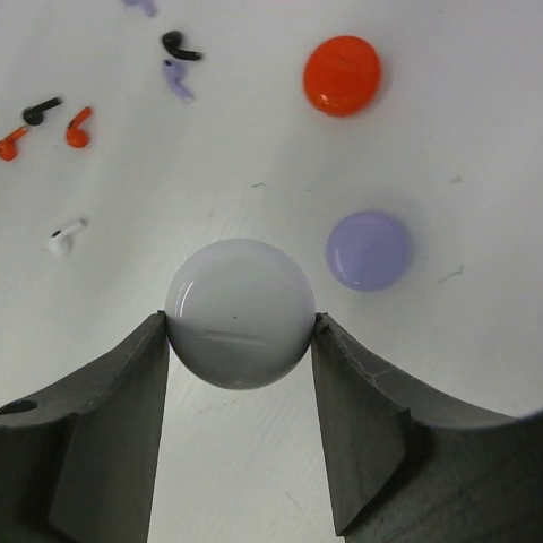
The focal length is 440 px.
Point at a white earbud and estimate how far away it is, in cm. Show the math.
Pixel: (60, 242)
Edges: (54, 253), (74, 222)
Size in the image = sqrt((74 - 54)**2 + (253 - 222)**2) = 37 px
Real size ~ 2.9 cm
Depth = focal length * real size / size in the image = 440 * 2.9 / 37 = 34.5 cm
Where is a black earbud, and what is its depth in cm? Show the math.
Pixel: (173, 39)
Edges: (166, 34), (191, 60)
Size in the image = sqrt((191 - 166)**2 + (60 - 34)**2) = 36 px
Real size ~ 2.6 cm
Depth = focal length * real size / size in the image = 440 * 2.6 / 36 = 31.8 cm
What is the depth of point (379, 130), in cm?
28.2
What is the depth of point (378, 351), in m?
0.279
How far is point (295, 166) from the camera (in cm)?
29.5
